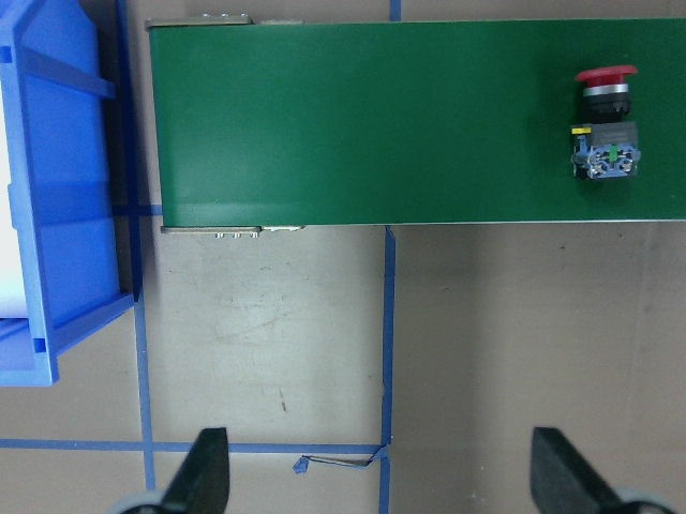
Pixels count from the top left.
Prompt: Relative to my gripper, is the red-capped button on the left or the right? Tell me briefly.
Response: Right!

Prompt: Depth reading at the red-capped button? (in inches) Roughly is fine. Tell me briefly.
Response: Depth: 14 inches.

